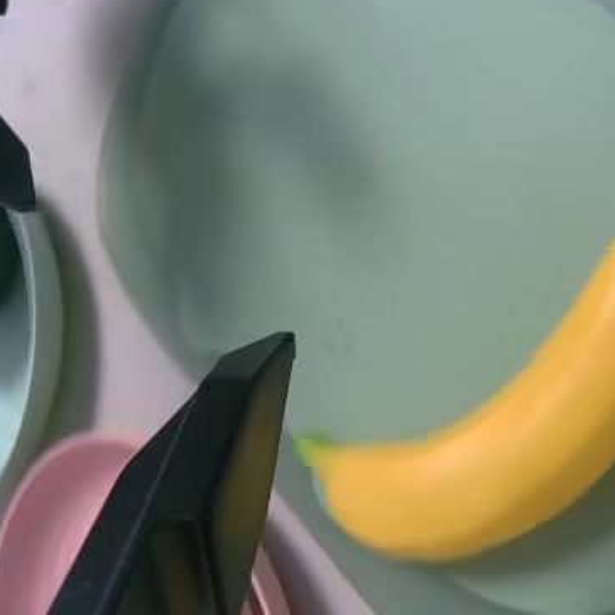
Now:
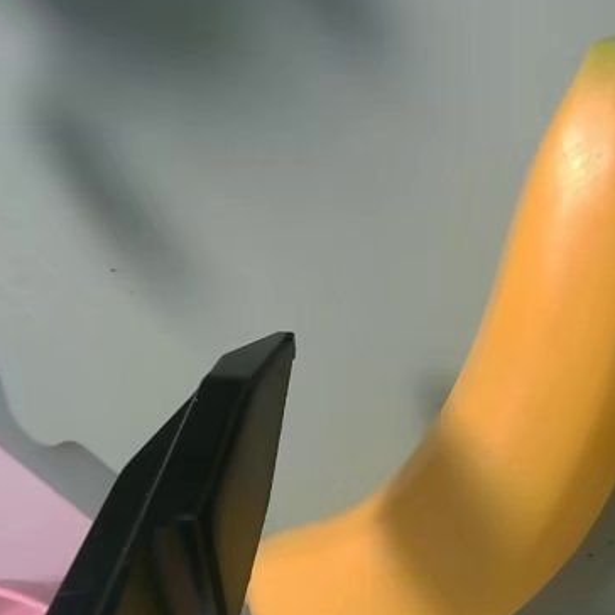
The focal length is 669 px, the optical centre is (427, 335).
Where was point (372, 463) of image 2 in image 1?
[455, 418]
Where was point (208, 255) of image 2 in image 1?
[380, 247]
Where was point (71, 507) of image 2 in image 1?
hidden
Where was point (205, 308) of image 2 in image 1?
[367, 283]
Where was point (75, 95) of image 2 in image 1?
[316, 115]
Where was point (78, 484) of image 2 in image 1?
hidden
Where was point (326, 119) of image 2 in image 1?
[487, 176]
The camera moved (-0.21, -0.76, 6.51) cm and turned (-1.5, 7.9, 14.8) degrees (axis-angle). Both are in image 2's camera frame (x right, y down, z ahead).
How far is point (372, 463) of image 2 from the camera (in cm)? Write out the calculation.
In image 1: (455, 418)
Lens distortion: small
Corrected for the turn = (455, 418) rotated by (1.5, -7.9, -14.8) degrees = (382, 403)
Shift in y = 403 - 463 = -60 px
Pixels from centre = 403 - 335 = 68 px
Depth = (focal length × move down - pixels from centre × move ahead) / shift = (669 × (-0.76) - 68 × 6.51) / (-60) = (-508.44 - 442.68) / (-60) = -951.12 / (-60) = 15.9 cm
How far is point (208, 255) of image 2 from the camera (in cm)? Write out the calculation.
In image 1: (380, 247)
Lens distortion: small
Corrected for the turn = (380, 247) rotated by (1.5, -7.9, -14.8) degrees = (263, 255)
Shift in x = 263 - 208 = 55 px
Pixels from centre = 263 - 427 = -164 px
Depth = (focal length × move right - pixels from centre × move ahead) / shift = (669 × (-0.21) - (-164) × 6.51) / 55 = (-140.49 - (-1067.64)) / 55 = 927.15 / 55 = 16.9 cm
